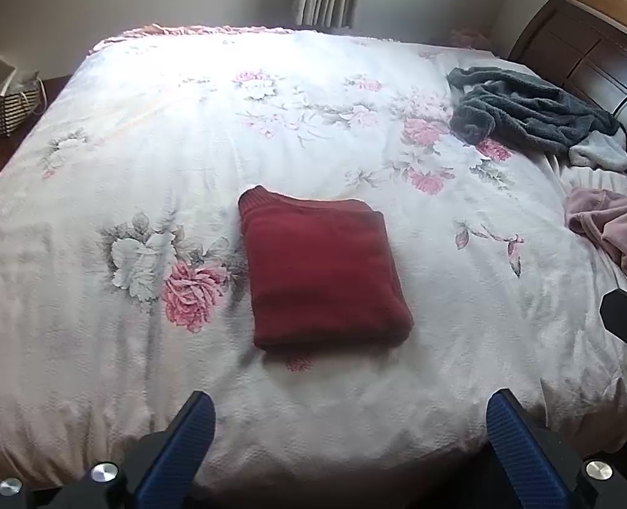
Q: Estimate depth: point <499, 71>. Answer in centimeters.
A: Maybe 112.1 cm.
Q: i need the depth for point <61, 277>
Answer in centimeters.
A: Roughly 52.0 cm from the viewpoint.
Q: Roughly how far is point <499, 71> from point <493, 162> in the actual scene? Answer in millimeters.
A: My estimate is 482 mm.
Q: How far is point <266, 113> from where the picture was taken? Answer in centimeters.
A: 97.8 cm.
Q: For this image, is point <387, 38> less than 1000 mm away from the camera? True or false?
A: false
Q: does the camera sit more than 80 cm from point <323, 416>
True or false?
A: false
